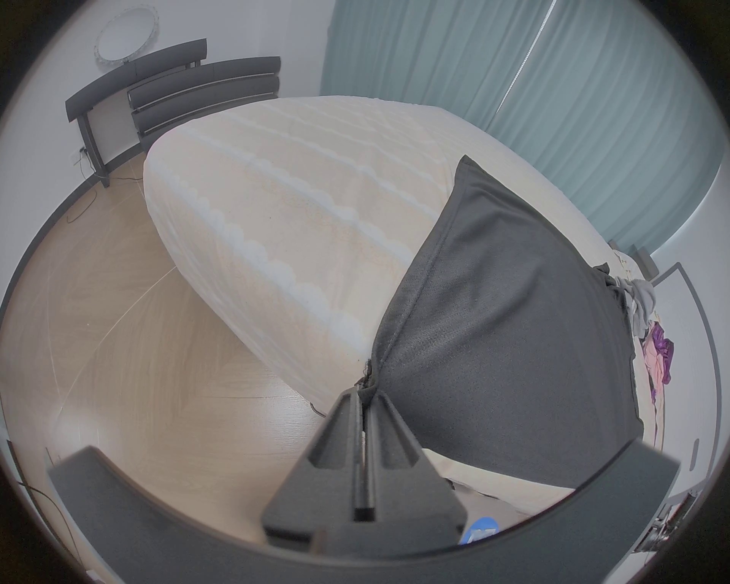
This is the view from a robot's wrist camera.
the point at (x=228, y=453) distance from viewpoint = 32.7 centimetres.
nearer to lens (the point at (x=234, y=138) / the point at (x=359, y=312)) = The point at (x=359, y=312).
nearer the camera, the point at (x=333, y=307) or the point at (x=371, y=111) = The point at (x=333, y=307).
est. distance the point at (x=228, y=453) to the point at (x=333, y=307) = 52.3 centimetres.
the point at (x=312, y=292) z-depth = 12.7 centimetres.
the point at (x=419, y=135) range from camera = 33.4 centimetres.
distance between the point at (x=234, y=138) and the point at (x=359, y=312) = 28.8 centimetres.
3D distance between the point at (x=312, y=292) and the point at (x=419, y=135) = 41.3 centimetres.
